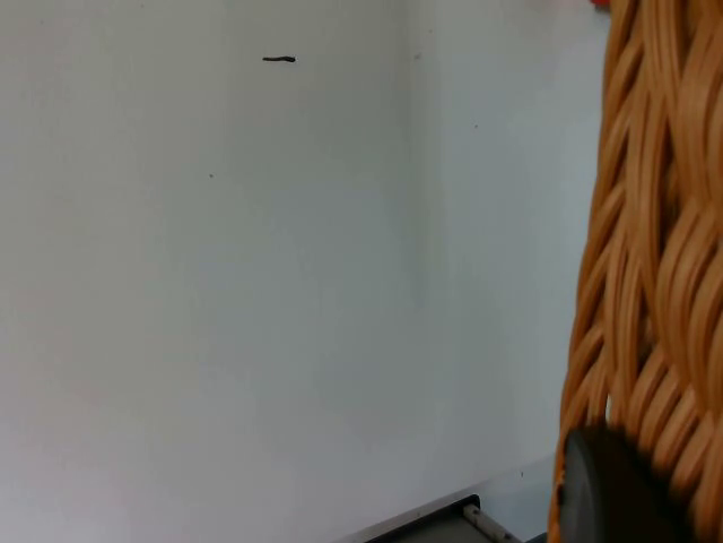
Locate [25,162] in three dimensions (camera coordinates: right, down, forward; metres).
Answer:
(-0.127, -0.046, 0.262)

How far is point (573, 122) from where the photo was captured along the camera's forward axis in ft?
1.24

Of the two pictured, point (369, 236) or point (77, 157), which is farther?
point (369, 236)

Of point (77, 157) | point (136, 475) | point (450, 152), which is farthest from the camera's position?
point (450, 152)

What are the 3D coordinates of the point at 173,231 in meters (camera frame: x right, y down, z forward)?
(-0.081, -0.022, 0.292)

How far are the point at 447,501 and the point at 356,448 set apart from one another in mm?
73

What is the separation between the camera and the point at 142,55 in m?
0.27

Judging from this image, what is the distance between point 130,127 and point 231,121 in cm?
4.1

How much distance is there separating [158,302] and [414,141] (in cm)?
14.1

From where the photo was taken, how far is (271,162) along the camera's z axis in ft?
1.00

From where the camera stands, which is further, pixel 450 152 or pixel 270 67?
pixel 450 152

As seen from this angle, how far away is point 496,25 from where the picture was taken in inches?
13.53

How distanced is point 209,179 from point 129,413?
0.11 m

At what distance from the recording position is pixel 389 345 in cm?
35.4

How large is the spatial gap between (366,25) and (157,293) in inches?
5.90

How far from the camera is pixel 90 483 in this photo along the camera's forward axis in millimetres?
299

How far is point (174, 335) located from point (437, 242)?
0.14 metres

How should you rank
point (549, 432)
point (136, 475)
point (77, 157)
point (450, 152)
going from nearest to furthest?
point (77, 157)
point (136, 475)
point (450, 152)
point (549, 432)

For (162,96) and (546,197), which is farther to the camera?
(546,197)

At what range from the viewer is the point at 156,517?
0.32 metres

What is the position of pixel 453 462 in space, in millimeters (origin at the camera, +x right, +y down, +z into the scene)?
(49, 100, 390)

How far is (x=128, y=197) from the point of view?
0.28 metres

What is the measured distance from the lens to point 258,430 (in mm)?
330
